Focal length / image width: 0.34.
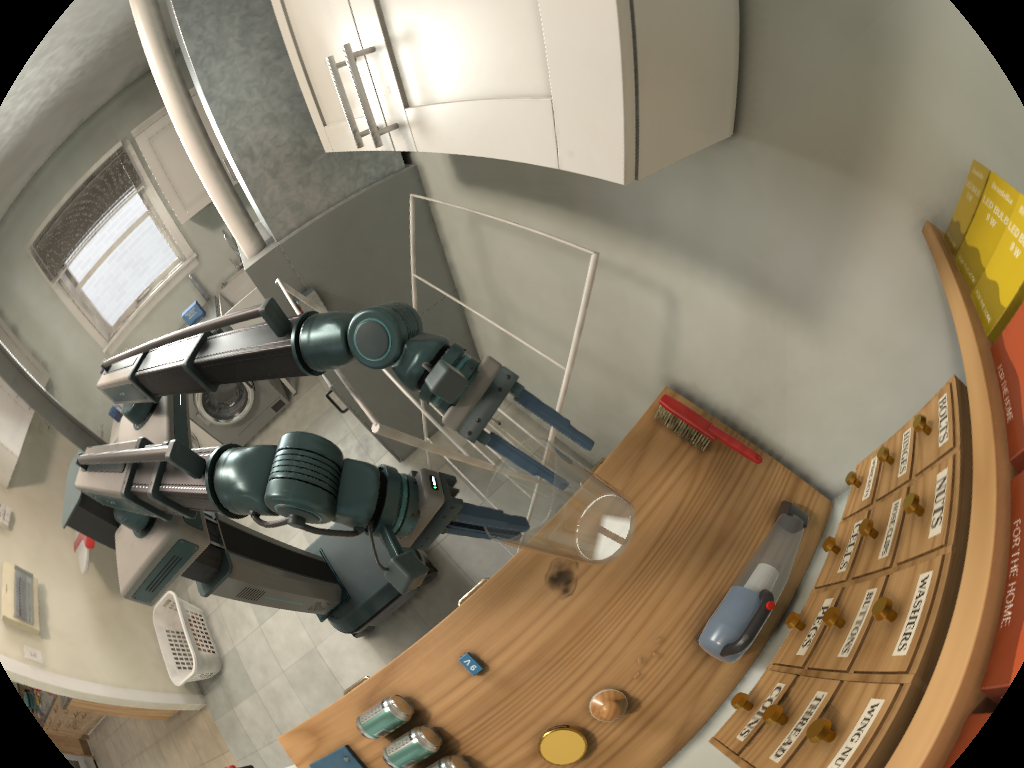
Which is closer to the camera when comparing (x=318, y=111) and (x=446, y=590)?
(x=318, y=111)

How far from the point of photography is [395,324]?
1.032ft

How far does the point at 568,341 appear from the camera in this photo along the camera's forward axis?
1.108m

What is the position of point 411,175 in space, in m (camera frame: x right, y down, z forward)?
(-0.343, -0.712, 1.021)

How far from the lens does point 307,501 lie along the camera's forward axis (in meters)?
0.225

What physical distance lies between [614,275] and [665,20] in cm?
62.6

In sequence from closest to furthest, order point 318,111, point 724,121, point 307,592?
point 724,121, point 318,111, point 307,592

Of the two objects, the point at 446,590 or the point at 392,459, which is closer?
the point at 446,590

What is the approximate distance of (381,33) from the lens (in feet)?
0.857

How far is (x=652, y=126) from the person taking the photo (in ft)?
0.728

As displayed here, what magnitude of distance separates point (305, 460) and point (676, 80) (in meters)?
0.456

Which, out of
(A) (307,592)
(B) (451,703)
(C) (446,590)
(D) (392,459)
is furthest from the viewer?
(D) (392,459)

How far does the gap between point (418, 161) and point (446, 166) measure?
0.551 ft

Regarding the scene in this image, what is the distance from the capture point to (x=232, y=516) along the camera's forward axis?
0.249m

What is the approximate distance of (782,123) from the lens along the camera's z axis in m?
0.282

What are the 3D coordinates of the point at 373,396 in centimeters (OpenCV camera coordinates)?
(-60.1, 5.4, 144.4)

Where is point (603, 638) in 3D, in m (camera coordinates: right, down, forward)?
(0.175, 0.486, 0.532)

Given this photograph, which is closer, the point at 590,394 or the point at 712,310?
the point at 712,310

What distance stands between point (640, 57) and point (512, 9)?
4.74 inches

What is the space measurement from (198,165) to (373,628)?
6.253ft

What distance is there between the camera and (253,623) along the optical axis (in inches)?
50.81

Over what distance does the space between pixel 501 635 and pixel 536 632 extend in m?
0.069

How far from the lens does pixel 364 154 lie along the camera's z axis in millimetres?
886
